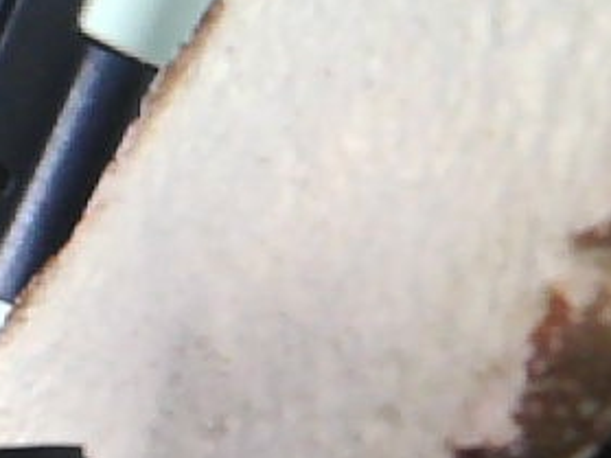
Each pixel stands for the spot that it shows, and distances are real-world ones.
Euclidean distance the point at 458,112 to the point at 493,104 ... 0.005 m.
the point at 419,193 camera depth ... 0.113 m.
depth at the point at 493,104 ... 0.109 m.
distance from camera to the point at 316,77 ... 0.134 m.
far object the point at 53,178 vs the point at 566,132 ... The point at 53,178.
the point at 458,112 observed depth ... 0.113 m.
